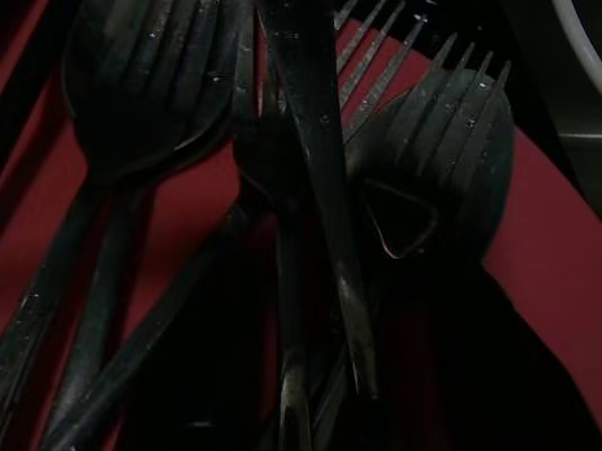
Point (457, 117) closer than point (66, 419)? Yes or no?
No.
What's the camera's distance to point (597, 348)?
111mm.
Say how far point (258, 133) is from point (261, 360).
42mm.
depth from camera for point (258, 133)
102mm.
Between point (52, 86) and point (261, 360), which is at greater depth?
Point (52, 86).
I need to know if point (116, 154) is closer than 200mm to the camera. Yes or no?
Yes.
